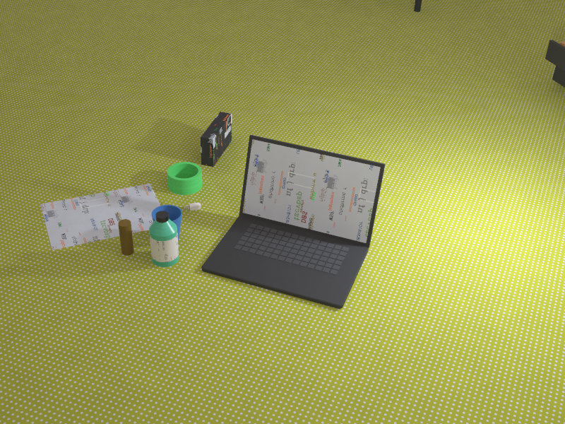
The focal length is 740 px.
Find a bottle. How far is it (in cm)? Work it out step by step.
Location: (164, 240)
Opposite edges: (161, 210), (166, 266)
Apparent size = sqrt((166 - 161)**2 + (266 - 210)**2) = 56 px
Physical size ~ 14.0 cm
Distance from the camera = focal length * physical size / apparent size = 740 * 14.0 / 56 = 185.0 cm
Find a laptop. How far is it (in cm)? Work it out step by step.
Location: (301, 222)
Opposite edges: (276, 291), (315, 148)
Apparent size = sqrt((315 - 276)**2 + (291 - 148)**2) = 148 px
Physical size ~ 37.3 cm
Distance from the camera = focal length * physical size / apparent size = 740 * 37.3 / 148 = 186.5 cm
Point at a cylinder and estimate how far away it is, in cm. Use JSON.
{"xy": [126, 237], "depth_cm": 177.3}
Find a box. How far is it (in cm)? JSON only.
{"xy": [216, 139], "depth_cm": 212.6}
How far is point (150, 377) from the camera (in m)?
1.492
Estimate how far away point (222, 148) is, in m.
2.201
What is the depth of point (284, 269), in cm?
176.3
